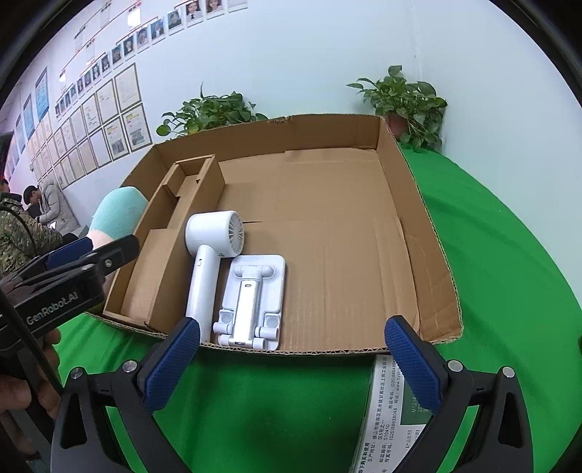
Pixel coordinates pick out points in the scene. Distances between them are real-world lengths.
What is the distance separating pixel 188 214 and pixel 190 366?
0.578 feet

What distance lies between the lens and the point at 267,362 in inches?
7.93

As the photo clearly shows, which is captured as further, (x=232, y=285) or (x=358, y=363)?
(x=232, y=285)

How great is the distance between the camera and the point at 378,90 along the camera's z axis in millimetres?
781

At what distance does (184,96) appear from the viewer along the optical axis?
3.220 feet

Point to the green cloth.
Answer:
(510, 273)

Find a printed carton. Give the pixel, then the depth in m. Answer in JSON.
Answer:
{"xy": [389, 418], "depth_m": 0.116}

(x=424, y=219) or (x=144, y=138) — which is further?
(x=144, y=138)

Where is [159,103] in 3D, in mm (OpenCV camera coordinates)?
(-833, -939, 1005)

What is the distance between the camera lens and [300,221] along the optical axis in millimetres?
290

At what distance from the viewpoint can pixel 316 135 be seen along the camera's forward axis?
35.5 centimetres

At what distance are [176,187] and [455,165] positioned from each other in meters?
0.893

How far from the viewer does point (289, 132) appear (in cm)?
35.6

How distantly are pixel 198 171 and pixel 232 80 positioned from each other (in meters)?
0.996

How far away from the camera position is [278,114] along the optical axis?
3.399ft

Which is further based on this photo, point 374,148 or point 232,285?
point 374,148

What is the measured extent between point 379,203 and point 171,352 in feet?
0.969

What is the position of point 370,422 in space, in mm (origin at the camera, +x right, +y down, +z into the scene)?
(58, 124, 118)

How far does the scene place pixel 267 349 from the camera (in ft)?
0.645
